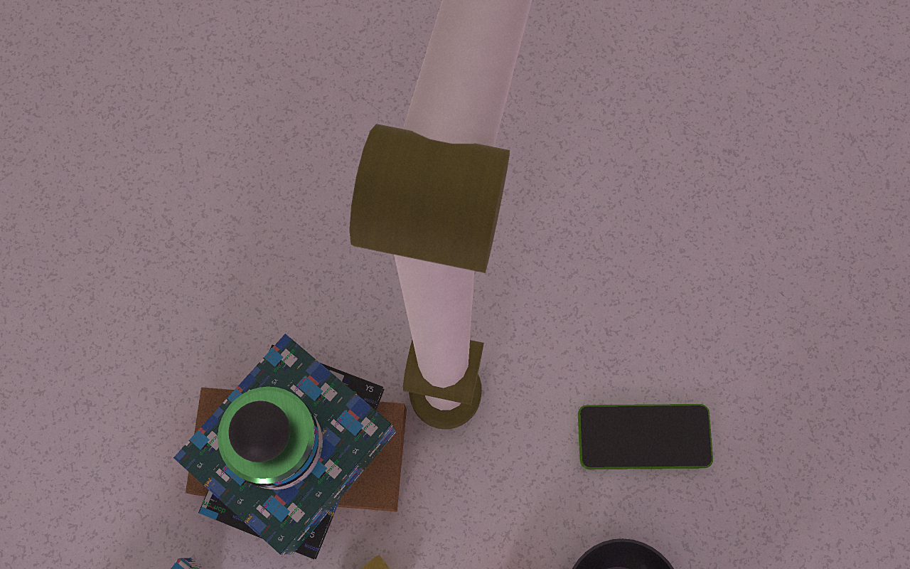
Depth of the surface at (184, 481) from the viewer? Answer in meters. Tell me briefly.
Maybe 1.038 m.
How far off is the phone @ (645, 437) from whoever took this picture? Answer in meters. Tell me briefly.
The camera is 1.042 m from the phone @ (645, 437).
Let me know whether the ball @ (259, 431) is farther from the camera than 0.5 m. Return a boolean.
True
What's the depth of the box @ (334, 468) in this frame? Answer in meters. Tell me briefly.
About 0.907 m.
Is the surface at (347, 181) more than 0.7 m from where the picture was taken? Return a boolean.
True
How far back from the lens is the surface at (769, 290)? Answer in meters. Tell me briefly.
1.093 m, roughly.
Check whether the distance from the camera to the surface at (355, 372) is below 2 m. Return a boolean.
True
